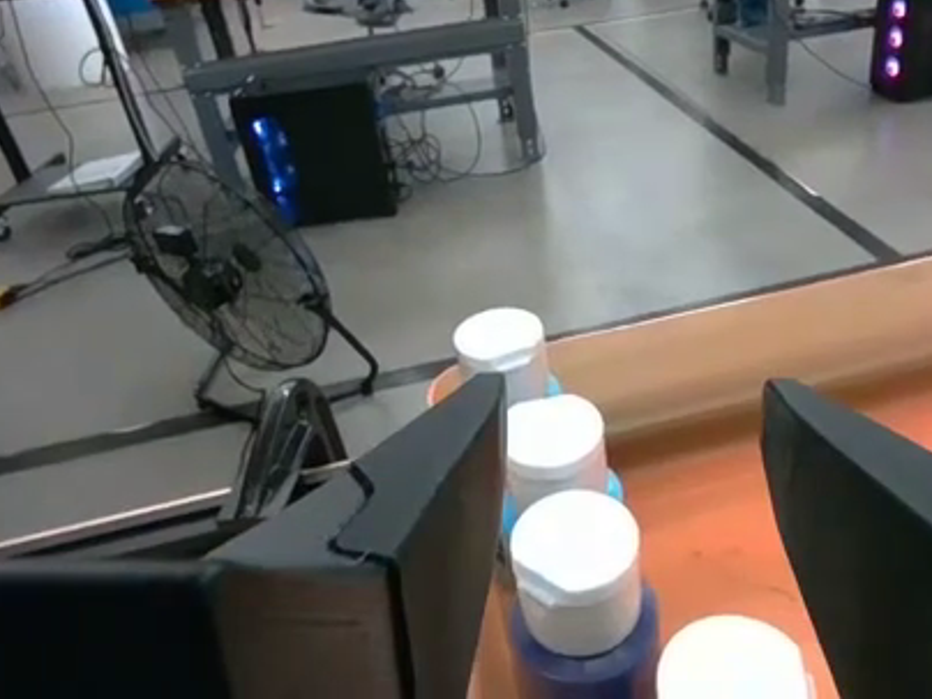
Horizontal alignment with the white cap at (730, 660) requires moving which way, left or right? right
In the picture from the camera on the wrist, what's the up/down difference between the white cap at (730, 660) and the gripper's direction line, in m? down 0.049 m
